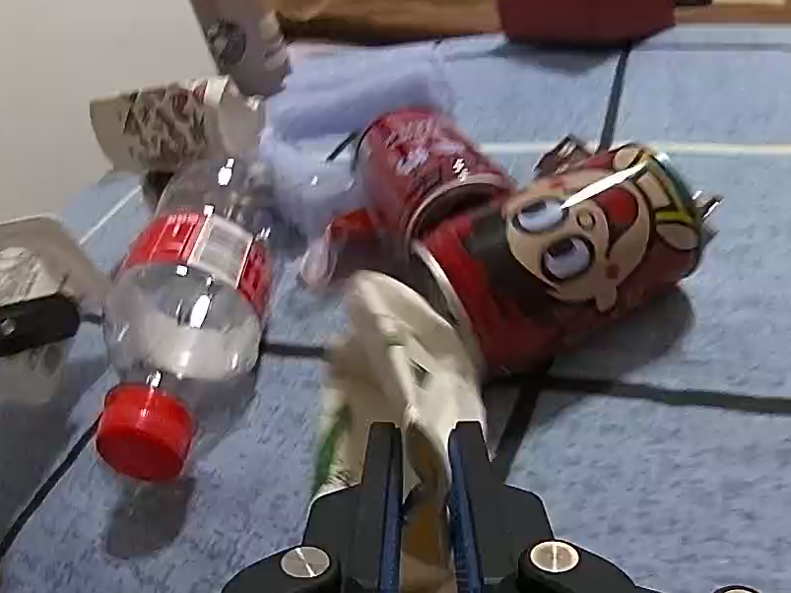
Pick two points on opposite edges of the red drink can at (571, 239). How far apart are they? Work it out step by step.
True size: about 4.7 cm
Endpoints: (537, 179), (616, 317)
Size in pixels = sqrt((616 - 537)^2 + (317 - 179)^2) = 159 px
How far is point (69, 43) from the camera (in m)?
1.103
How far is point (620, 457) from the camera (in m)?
0.155
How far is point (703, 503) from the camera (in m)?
0.136
